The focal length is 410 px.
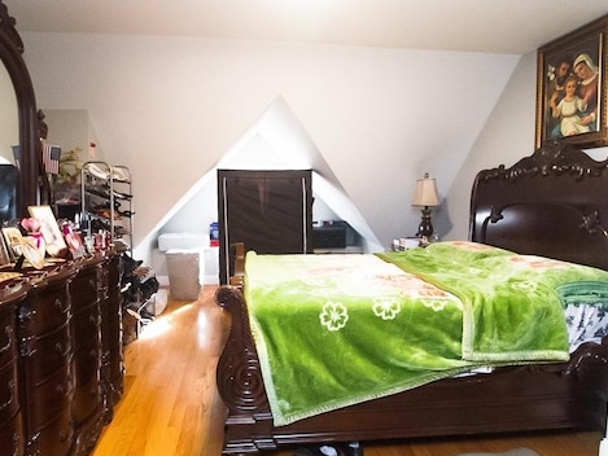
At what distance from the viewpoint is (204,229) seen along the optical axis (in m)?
5.70

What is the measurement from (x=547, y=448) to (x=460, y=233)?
2.27m

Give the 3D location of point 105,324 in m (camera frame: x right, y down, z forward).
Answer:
(-1.07, 0.52, 2.08)

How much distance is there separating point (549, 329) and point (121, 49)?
10.2 ft

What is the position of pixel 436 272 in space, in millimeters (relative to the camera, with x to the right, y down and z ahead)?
(808, 279, 2627)

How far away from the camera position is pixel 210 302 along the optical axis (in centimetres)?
461

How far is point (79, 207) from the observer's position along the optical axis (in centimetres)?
293

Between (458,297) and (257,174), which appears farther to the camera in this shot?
(257,174)

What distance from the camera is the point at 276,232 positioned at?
5.31 metres

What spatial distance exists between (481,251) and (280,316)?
68.0 inches

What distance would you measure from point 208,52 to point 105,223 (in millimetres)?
1528

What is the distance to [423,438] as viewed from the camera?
2.10 metres

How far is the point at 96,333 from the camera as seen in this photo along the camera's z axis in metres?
1.84

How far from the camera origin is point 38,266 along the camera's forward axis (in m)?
1.51

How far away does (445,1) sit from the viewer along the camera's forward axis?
2.40m

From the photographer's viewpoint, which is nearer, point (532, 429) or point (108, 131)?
point (532, 429)

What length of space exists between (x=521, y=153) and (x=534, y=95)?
1.41ft

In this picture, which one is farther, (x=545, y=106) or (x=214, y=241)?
(x=214, y=241)

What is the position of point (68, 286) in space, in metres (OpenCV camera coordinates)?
(-0.94, 0.24, 1.52)

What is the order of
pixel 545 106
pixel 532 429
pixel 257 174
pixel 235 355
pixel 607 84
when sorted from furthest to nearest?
1. pixel 257 174
2. pixel 545 106
3. pixel 607 84
4. pixel 532 429
5. pixel 235 355

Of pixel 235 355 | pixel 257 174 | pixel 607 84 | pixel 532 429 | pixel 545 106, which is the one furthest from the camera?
pixel 257 174

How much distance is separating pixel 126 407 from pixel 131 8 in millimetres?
2338

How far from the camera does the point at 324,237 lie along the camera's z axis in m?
6.09
